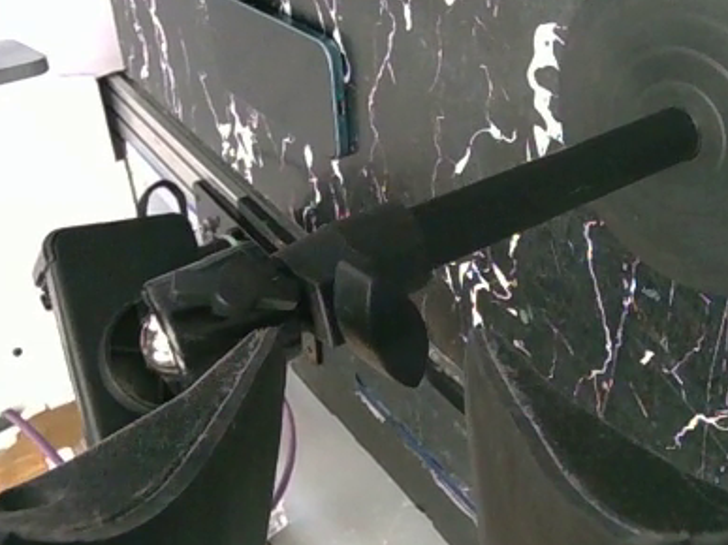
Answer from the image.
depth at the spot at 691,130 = 0.227 metres
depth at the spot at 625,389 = 0.329 metres
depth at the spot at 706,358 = 0.285 metres
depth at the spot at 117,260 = 0.187 metres
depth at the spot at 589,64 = 0.257 metres
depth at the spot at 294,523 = 0.853 metres
